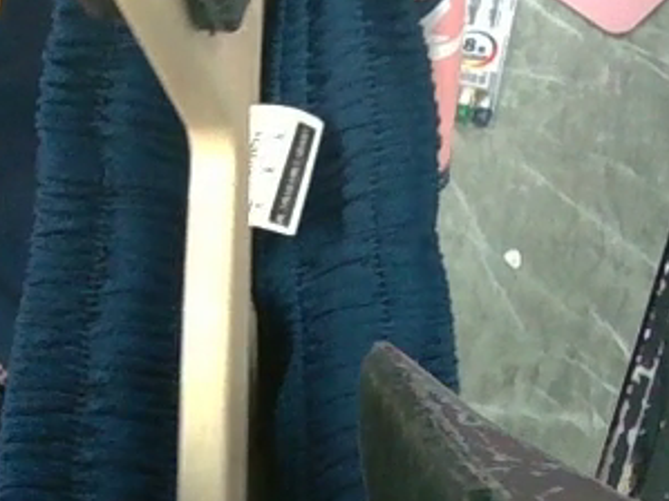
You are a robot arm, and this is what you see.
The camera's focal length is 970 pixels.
(1) Give me the depth of point (106, 52). I need it in cm. Just the number.
Solution: 14.8
(2) Let me know the depth of point (171, 45). I need it in cm. Just the number.
Solution: 10.8
(3) What depth does the camera see point (370, 410) at? I need it in cm. Just the number.
Solution: 13.0
(4) 81 cm: is point (609, 379) farther than that from the camera?
Solution: no
(5) Find the depth of point (432, 479). I need it in cm. Just the number.
Solution: 9.8
(6) Let me know the depth of point (656, 450). I need it in cm. Just the number.
Solution: 50.4
